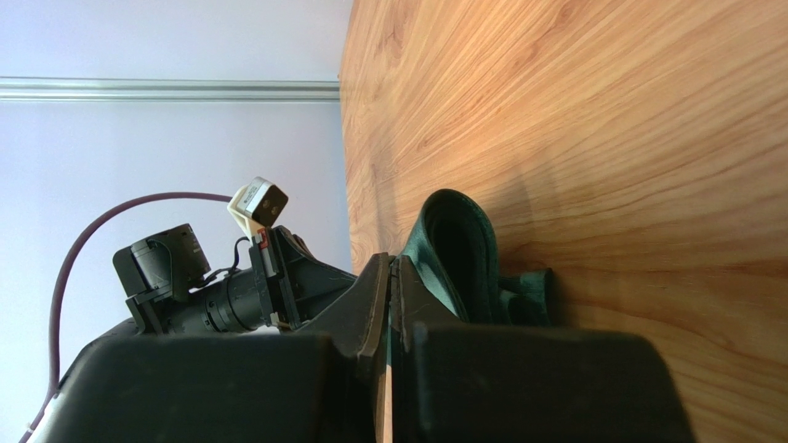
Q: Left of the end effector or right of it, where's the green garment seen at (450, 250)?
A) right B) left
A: A) right
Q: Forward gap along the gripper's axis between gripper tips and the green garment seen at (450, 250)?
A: 0.8cm.
